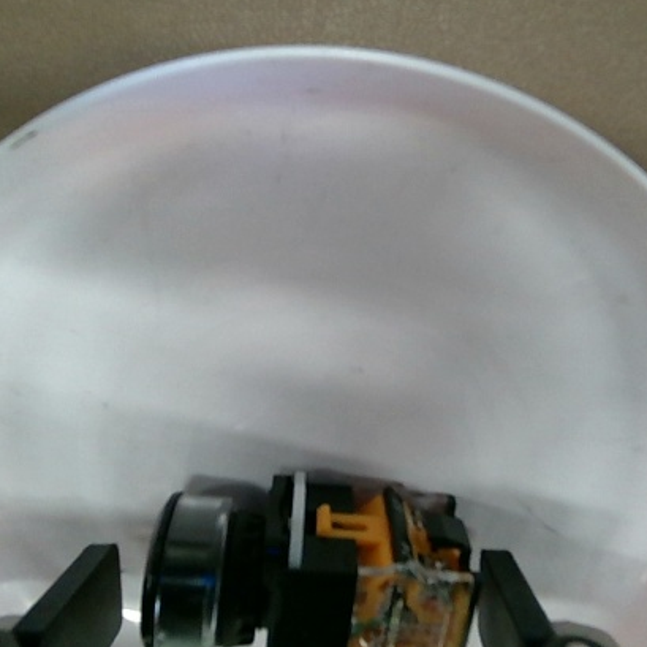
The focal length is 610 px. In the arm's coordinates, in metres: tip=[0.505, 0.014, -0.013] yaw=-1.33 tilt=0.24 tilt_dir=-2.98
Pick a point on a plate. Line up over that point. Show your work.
Plate: pixel (310, 242)
Spot straight below the gripper: (305, 563)
Gap right in the image ≈ 0.005 m
Gap up in the image ≈ 0.088 m
Image right, in the arm's axes = (cos(yaw), sin(yaw)) = (cos(-1.33), sin(-1.33)) = (0.238, -0.971)
Image up, in the arm's axes = (-sin(yaw), cos(yaw)) = (0.971, 0.238)
Move = gap right × image right + gap up × image up = 0.005 × (0.238, -0.971) + 0.088 × (0.971, 0.238) = (0.087, 0.016) m
New position = tip + move = (0.505, 0.014) + (0.087, 0.016) = (0.592, 0.030) m
Length of the move = √(0.087² + 0.016²) = 0.088 m
Lined up before the move (within 0.02 m)? 0.088 ≥ 0.02, so no
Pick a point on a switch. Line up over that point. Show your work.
Switch: pixel (293, 614)
Spot straight below the gripper: (305, 563)
Gap right in the image ≈ 0.001 m
Gap up in the image ≈ 0.019 m (measured in the arm's xy plane; from this camera angle, the point appears below the landing spot)
Image right, in the arm's axes = (cos(yaw), sin(yaw)) = (cos(-1.33), sin(-1.33)) = (0.238, -0.971)
Image up, in the arm's axes = (-sin(yaw), cos(yaw)) = (0.971, 0.238)
Move = gap right × image right + gap up × image up = 0.001 × (0.238, -0.971) + 0.019 × (0.971, 0.238) = (0.019, 0.004) m
New position = tip + move = (0.505, 0.014) + (0.019, 0.004) = (0.524, 0.018) m
Length of the move = √(0.019² + 0.004²) = 0.019 m
Lined up before the move (within 0.02 m)? 0.019 < 0.02, so yes
